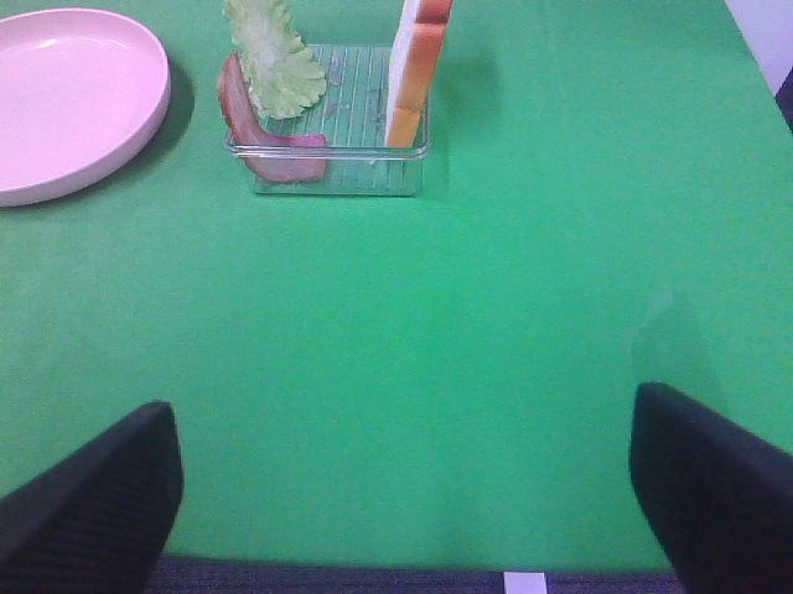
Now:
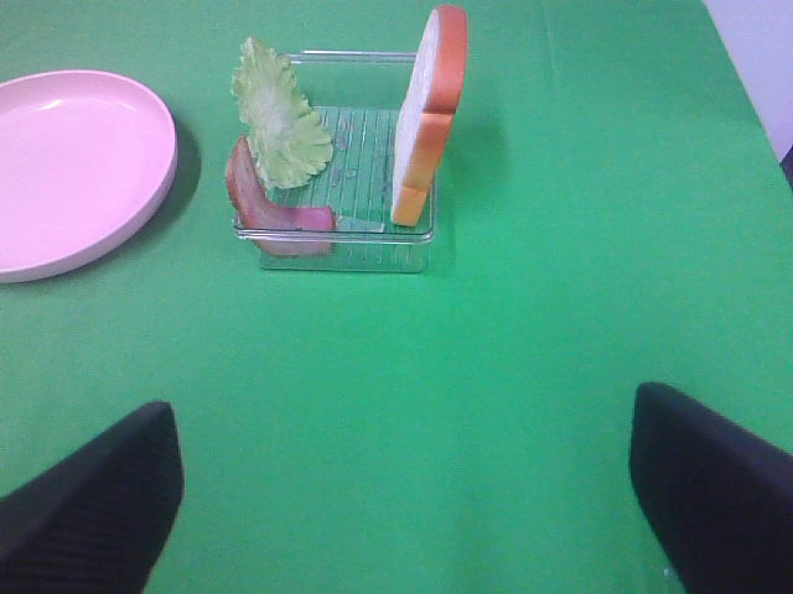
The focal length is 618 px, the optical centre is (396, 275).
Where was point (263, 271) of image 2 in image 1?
[256, 196]
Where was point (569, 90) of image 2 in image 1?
[562, 27]
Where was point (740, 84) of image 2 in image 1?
[732, 20]
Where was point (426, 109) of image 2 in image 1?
[418, 19]
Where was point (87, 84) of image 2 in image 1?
[80, 23]
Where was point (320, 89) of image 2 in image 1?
[313, 28]
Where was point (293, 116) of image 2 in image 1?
[286, 51]
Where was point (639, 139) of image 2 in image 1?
[632, 71]
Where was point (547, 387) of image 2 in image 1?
[540, 300]
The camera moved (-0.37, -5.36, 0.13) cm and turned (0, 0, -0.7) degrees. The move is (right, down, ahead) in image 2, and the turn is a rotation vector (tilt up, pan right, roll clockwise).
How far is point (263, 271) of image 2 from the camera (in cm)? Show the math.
Same point in image 1: (256, 196)
Lens distortion: small
Without the rotation = (256, 196) rotated by (0, 0, 0.7) degrees = (257, 194)
Disparity in y = 194 − 271 = -77 px
Pixels from centre = 194 − 275 = -81 px
Depth = (focal length × move down − pixels from centre × move ahead) ÷ disparity = (618 × (-5.36) − (-81) × 0.13) ÷ (-77) = (-3312.48 − (-10.53)) ÷ (-77) = -3301.95 ÷ (-77) = 42.9 cm
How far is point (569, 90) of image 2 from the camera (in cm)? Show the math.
Same point in image 1: (562, 27)
Lens distortion: small
Without the rotation = (562, 27) rotated by (0, 0, 0.7) degrees = (565, 29)
Disparity in y = 29 − 90 = -61 px
Pixels from centre = 29 − 275 = -246 px
Depth = (focal length × move down − pixels from centre × move ahead) ÷ disparity = (618 × (-5.36) − (-246) × 0.13) ÷ (-61) = (-3312.48 − (-31.98)) ÷ (-61) = -3280.5 ÷ (-61) = 53.8 cm
